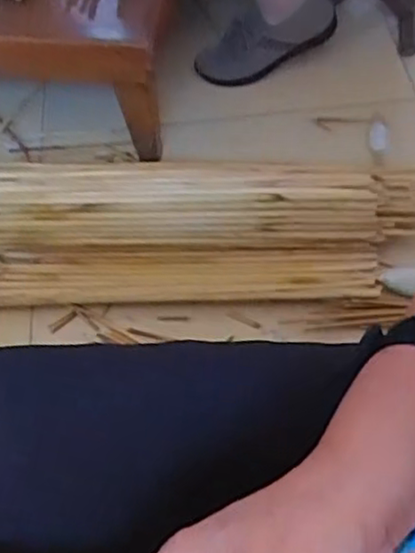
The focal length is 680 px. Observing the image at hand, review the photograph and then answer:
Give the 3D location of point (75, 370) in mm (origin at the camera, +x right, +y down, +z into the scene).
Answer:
(-69, 49, 356)

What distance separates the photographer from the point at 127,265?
912mm

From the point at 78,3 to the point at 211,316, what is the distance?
461 millimetres

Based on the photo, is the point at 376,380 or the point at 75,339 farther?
the point at 75,339

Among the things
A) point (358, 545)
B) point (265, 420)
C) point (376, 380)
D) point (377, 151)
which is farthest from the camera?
point (377, 151)

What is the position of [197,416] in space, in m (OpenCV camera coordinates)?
(-0.005, 0.072, 0.355)

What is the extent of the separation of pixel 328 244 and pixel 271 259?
0.255ft

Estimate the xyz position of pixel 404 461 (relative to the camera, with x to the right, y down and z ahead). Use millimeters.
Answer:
(80, 74, 282)

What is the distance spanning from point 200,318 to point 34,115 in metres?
0.517

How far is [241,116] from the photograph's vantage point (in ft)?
3.568

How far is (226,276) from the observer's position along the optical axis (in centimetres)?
90.7

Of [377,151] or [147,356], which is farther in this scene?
[377,151]

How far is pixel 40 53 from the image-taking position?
86.3cm

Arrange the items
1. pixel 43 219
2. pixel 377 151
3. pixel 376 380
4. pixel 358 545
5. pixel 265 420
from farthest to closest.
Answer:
pixel 377 151
pixel 43 219
pixel 265 420
pixel 376 380
pixel 358 545

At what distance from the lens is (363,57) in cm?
117.7

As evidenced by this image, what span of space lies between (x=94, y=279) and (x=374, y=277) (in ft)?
1.203

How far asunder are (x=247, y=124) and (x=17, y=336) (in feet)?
1.622

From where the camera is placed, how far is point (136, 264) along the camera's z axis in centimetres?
91.2

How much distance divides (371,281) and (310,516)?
25.51 inches

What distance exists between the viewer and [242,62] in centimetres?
113.5

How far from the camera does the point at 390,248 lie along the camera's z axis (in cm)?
90.7

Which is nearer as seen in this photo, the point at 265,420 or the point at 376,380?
the point at 376,380

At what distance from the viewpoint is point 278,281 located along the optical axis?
2.934 feet
